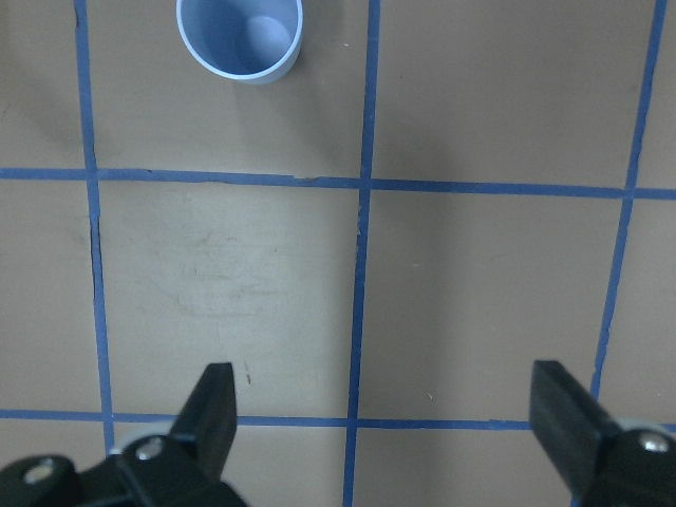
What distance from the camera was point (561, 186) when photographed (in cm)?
44.3

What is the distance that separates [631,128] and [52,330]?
1.825 feet

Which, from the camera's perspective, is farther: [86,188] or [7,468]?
[86,188]

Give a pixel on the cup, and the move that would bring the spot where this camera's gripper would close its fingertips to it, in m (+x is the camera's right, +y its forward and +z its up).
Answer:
(240, 36), offset (-0.099, 0.249, 0.217)

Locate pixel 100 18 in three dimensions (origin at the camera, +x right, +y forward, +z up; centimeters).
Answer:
(-20.1, 40.2, 19.1)

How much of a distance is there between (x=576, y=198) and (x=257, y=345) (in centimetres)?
32.4

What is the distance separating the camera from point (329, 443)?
1.624 feet

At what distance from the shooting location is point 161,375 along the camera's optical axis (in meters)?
0.474

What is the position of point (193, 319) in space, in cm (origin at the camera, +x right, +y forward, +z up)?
(-14.3, 46.2, -6.3)

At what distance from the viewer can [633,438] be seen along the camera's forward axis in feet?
0.328

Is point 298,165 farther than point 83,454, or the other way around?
point 83,454

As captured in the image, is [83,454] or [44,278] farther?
[83,454]

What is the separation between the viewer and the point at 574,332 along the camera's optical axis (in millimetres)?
475

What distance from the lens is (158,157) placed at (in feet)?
1.404

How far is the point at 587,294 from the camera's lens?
18.37 inches

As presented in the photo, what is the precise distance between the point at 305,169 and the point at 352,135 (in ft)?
0.164

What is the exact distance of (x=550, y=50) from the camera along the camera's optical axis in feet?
1.365

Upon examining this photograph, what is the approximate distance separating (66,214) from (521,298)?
0.421 metres
